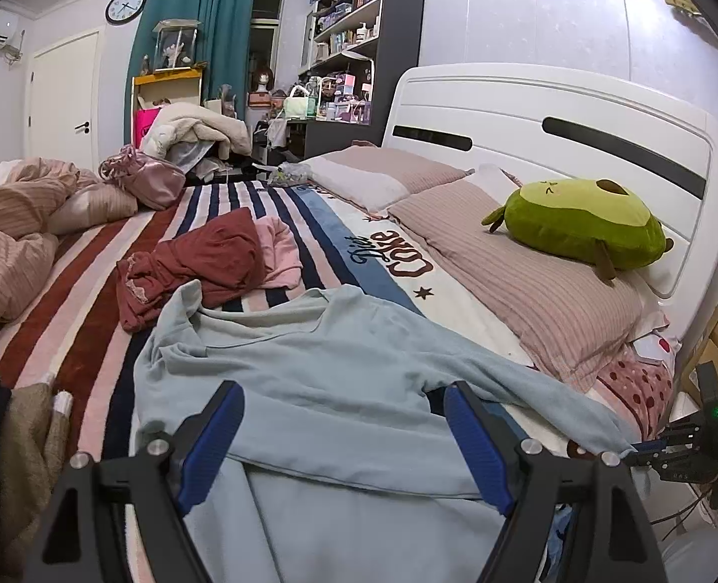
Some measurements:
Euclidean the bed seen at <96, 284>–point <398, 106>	1458 mm
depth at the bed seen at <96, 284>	421 mm
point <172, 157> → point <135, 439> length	1661 mm
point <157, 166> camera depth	734 mm
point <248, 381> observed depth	286 mm
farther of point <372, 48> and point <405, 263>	point <372, 48>
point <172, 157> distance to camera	1340 mm
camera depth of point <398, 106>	1323 mm
